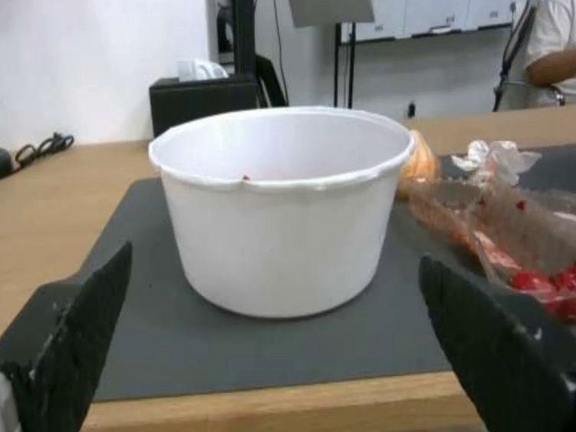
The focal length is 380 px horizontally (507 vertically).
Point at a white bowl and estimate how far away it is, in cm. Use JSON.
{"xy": [280, 193], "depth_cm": 25.4}
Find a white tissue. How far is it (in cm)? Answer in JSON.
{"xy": [497, 163], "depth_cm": 47.2}
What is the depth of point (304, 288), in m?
0.30
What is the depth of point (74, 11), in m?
0.76
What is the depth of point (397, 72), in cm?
289.4
